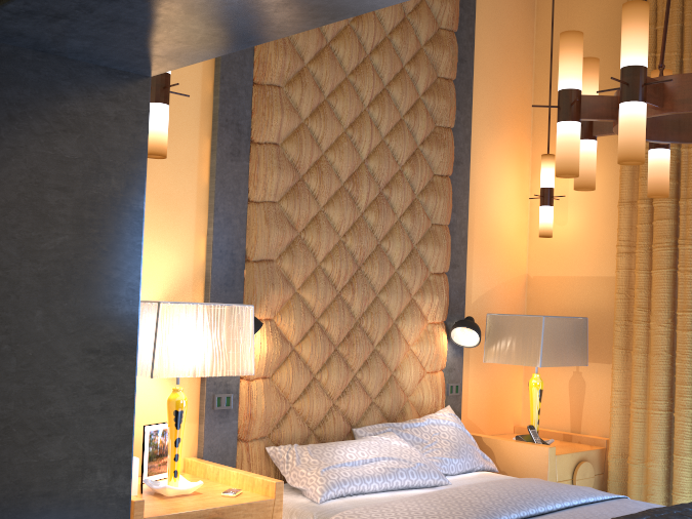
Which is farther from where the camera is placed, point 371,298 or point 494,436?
point 494,436

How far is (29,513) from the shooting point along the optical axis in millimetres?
2484

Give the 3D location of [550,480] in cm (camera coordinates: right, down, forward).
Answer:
(116, 125, 511)

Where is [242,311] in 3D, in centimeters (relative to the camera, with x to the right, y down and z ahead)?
(-43, 22, 380)

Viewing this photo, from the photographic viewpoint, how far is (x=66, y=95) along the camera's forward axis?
257 cm

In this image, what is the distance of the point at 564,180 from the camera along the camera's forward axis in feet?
19.6

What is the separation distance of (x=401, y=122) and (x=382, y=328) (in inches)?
46.6

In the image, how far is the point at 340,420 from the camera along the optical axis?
15.9 feet

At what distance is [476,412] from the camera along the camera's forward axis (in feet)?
18.9

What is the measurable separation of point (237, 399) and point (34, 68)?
90.1 inches

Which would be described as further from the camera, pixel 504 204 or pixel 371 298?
pixel 504 204

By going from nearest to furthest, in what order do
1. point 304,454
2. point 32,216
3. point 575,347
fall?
point 32,216, point 304,454, point 575,347

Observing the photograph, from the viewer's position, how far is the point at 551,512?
13.5ft

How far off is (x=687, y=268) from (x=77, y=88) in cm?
370

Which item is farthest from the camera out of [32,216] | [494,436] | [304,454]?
[494,436]

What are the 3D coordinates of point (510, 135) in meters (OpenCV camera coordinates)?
(1.09, -0.82, 6.03)

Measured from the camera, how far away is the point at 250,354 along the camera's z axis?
3.83 meters

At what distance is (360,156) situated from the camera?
16.4 feet

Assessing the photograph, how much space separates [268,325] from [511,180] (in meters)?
2.29

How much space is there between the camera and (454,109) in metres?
5.50

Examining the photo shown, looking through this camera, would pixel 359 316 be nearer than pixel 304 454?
No

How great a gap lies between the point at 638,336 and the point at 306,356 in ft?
6.55

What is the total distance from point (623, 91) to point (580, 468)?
9.60ft
